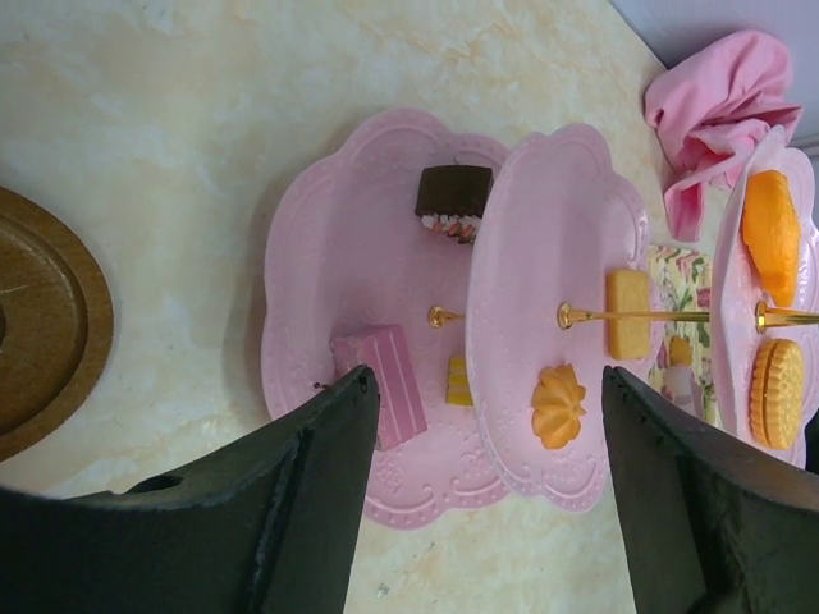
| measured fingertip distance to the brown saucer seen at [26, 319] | 19 centimetres. |
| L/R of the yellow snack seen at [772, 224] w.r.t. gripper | Right. |
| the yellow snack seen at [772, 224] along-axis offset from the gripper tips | 8 centimetres. |
